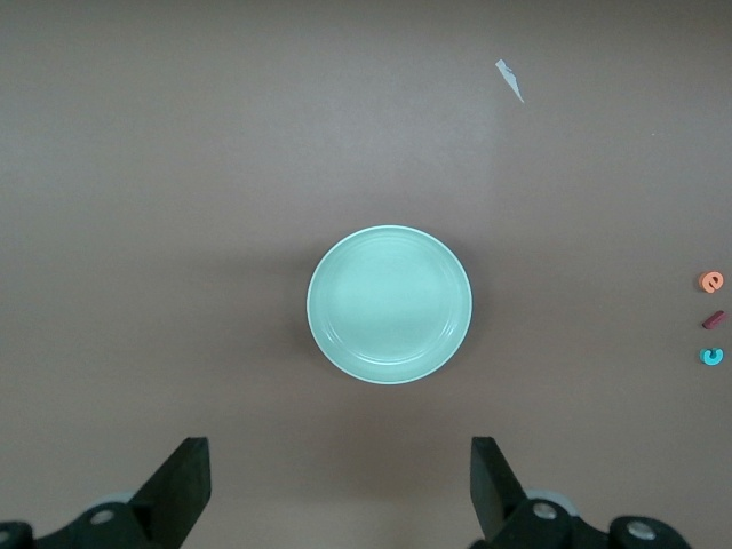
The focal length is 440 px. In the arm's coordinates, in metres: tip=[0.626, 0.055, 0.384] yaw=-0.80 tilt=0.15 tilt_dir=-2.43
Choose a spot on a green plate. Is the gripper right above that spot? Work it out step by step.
Green plate: at (389, 305)
Spot straight below the gripper: (363, 257)
Gap right in the picture ≈ 0.031 m
Gap up in the picture ≈ -0.061 m
Picture right, in the arm's axes = (cos(yaw), sin(yaw)) = (cos(-0.80), sin(-0.80)) = (0.697, -0.717)
Picture up, in the arm's axes = (-sin(yaw), cos(yaw)) = (0.717, 0.697)
Move = gap right × picture right + gap up × picture up = 0.031 × (0.697, -0.717) + (-0.061) × (0.717, 0.697) = (-0.022, -0.065) m
Target = tip + move = (0.626, 0.055) + (-0.022, -0.065) = (0.604, -0.010) m
Length of the move = √((-0.022)² + (-0.065)²) = 0.069 m
Lined up (within 0.02 m)? 0.069 ≥ 0.02, so no
